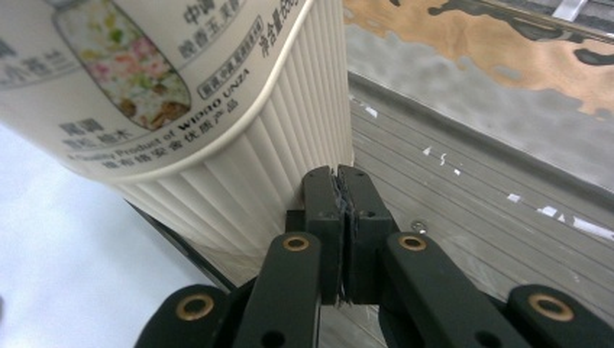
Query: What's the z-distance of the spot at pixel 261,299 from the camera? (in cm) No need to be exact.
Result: roughly 5 centimeters
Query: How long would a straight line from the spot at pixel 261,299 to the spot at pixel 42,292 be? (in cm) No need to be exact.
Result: roughly 19 centimeters
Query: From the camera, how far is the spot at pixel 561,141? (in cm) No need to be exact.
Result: roughly 16 centimeters
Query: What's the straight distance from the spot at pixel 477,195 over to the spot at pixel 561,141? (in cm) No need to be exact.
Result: roughly 5 centimeters
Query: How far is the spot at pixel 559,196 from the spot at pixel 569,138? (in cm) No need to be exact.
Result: roughly 3 centimeters
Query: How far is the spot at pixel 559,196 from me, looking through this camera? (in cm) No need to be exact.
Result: roughly 16 centimeters
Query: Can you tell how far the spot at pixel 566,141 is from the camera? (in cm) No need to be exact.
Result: roughly 16 centimeters
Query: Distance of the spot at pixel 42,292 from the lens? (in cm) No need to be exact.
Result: roughly 17 centimeters
